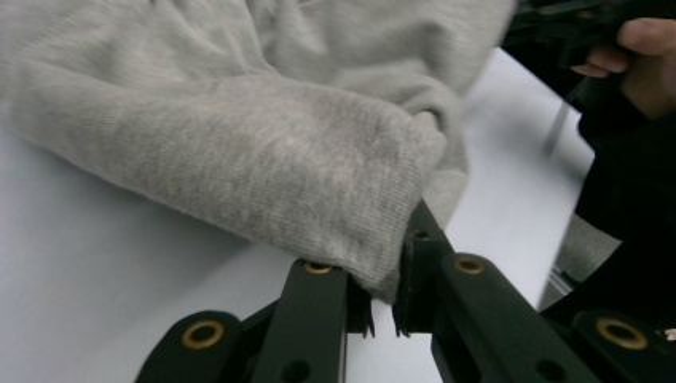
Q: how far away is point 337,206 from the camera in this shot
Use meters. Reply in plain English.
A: Point 337,206 appears at a camera distance of 0.08 m.
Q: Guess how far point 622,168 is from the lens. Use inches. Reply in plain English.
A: From the viewpoint of this photo, point 622,168 is 11 in away.
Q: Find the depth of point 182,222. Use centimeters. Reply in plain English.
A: The camera is separated from point 182,222 by 16 cm.
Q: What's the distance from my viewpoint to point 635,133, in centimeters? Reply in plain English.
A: The camera sees point 635,133 at a depth of 27 cm.
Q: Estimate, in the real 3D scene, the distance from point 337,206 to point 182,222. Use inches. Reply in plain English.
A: The distance separating point 337,206 and point 182,222 is roughly 4 in.
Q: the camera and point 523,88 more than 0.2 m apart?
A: Yes.
